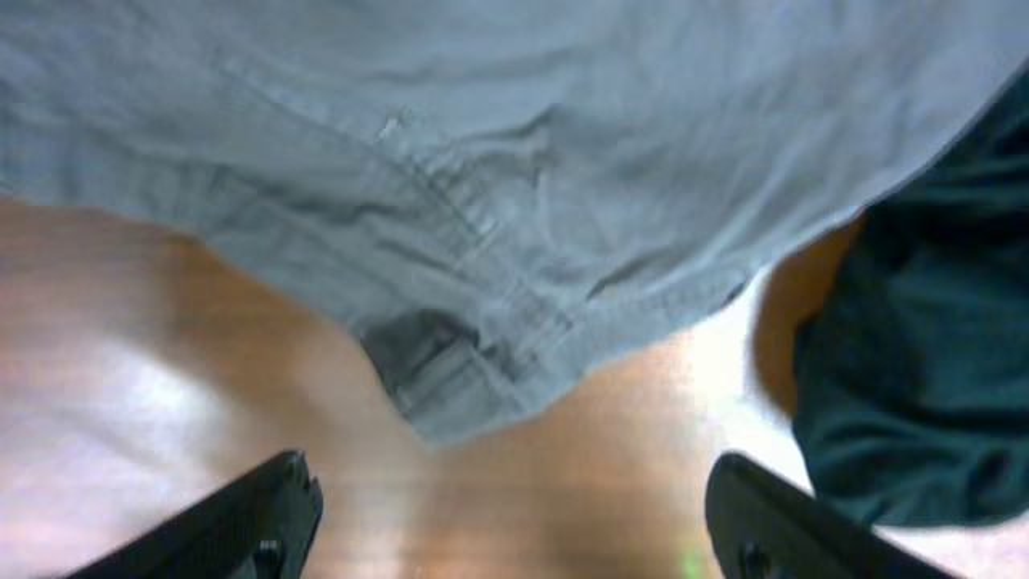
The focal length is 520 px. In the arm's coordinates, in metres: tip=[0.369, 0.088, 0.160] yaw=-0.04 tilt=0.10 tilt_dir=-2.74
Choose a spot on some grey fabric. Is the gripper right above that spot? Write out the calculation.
Grey fabric: at (508, 174)
Spot straight below the gripper: (543, 198)
Gap right in the picture ≈ -0.016 m
Gap up in the picture ≈ 0.011 m
Picture right, in the arm's axes = (cos(yaw), sin(yaw)) = (cos(-0.04), sin(-0.04)) = (0.999, -0.040)
Picture up, in the arm's axes = (-sin(yaw), cos(yaw)) = (0.040, 0.999)
Move = gap right × picture right + gap up × picture up = -0.016 × (0.999, -0.040) + 0.011 × (0.040, 0.999) = (-0.016, 0.012) m
Goal = tip + move = (0.369, 0.088) + (-0.016, 0.012) = (0.353, 0.100) m
Length of the move = √((-0.016)² + 0.012²) = 0.02000 m
Lined up (within 0.02 m)? 0.02000 ≥ 0.02, so no
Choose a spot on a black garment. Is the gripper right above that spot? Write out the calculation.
Black garment: at (912, 346)
Spot straight below the gripper: (543, 198)
Gap right in the picture ≈ 0.156 m
Gap up in the picture ≈ -0.045 m
Picture right, in the arm's axes = (cos(yaw), sin(yaw)) = (cos(-0.04), sin(-0.04)) = (0.999, -0.040)
Picture up, in the arm's axes = (-sin(yaw), cos(yaw)) = (0.040, 0.999)
Move = gap right × picture right + gap up × picture up = 0.156 × (0.999, -0.040) + (-0.045) × (0.040, 0.999) = (0.154, -0.051) m
Goal = tip + move = (0.369, 0.088) + (0.154, -0.051) = (0.523, 0.037) m
Length of the move = √(0.154² + (-0.051)²) = 0.162 m
Lined up (within 0.02 m)? 0.162 ≥ 0.02, so no
